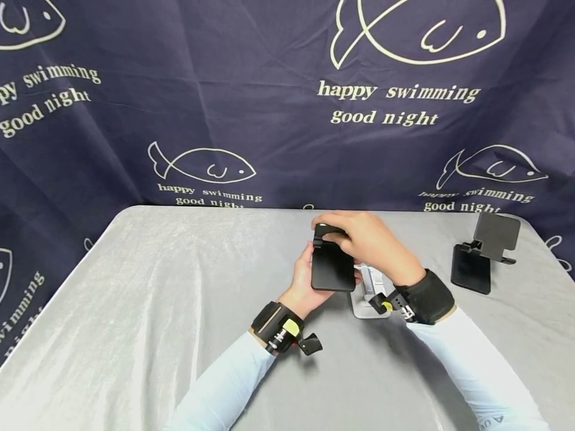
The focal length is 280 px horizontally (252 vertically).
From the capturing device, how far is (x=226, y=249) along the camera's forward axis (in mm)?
621

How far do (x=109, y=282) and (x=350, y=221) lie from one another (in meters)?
0.487

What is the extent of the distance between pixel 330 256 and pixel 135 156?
0.492m

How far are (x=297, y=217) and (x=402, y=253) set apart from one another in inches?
14.22

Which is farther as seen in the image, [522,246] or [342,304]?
[522,246]

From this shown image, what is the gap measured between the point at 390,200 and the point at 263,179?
1.070ft

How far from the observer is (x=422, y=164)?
578 millimetres

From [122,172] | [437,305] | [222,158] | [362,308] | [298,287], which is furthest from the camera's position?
[122,172]

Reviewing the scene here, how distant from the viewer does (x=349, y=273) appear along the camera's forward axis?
450 millimetres

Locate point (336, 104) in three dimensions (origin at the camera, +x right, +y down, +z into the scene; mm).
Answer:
(83, -207, 466)

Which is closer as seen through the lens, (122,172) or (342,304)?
(342,304)

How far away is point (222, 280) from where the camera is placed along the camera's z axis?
22.37 inches

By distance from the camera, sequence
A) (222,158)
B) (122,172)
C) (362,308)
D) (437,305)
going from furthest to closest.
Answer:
1. (122,172)
2. (222,158)
3. (362,308)
4. (437,305)

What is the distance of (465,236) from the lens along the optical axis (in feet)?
2.108

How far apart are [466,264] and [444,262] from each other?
0.137 feet

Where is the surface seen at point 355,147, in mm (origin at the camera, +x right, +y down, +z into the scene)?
(129, -143, 521)

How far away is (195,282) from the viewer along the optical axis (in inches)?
22.04

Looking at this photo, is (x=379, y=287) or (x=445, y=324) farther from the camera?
(x=379, y=287)

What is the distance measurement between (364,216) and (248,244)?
326 millimetres

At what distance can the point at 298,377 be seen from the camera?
0.431m

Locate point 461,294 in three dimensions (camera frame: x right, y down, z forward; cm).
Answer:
(33.5, 16.8, 52.2)

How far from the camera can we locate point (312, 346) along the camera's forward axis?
381 mm

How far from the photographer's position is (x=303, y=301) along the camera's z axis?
1.423ft
